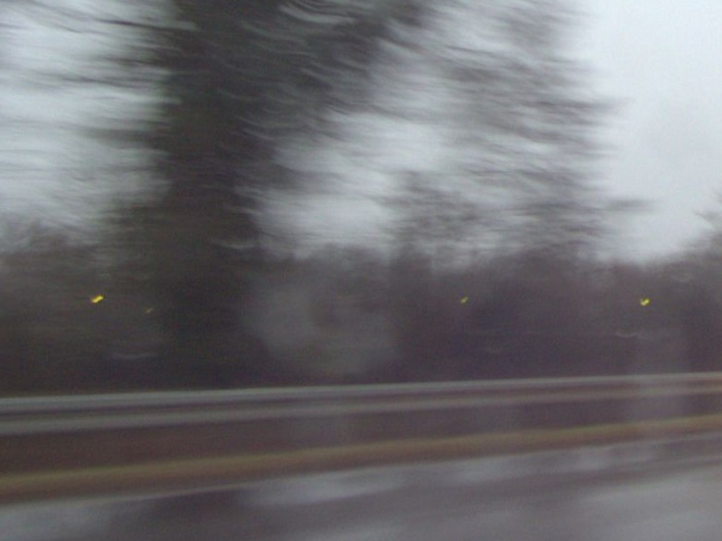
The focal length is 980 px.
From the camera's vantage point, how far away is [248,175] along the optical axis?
22.7 meters

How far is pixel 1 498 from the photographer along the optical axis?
28.8 feet

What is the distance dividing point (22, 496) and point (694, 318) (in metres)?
31.3

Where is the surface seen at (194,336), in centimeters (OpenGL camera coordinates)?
(-356, -142, -2254)

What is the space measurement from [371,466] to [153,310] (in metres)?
13.4

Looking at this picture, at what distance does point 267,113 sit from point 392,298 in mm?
14156

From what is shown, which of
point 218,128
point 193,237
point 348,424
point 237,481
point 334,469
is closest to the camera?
point 237,481

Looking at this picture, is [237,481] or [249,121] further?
[249,121]

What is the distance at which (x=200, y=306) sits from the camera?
22595 millimetres

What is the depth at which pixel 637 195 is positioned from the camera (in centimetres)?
2243

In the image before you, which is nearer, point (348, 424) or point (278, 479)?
point (278, 479)

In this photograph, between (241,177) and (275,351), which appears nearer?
(241,177)

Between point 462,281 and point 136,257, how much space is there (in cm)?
1903

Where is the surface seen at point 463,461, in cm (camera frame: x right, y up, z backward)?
(111, -200, -1047)

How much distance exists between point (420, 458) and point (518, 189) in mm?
15350

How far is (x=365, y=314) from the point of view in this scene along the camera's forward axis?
126ft

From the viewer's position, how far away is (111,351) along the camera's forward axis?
118ft

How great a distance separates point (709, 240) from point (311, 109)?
26.1 m

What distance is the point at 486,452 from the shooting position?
11174mm

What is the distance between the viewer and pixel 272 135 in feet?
75.3

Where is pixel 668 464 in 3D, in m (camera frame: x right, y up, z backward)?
(3.25, -1.99, -9.92)

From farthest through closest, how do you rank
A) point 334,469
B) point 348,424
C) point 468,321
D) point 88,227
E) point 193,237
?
point 468,321
point 193,237
point 348,424
point 88,227
point 334,469

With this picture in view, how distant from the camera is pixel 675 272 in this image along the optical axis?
38.4m
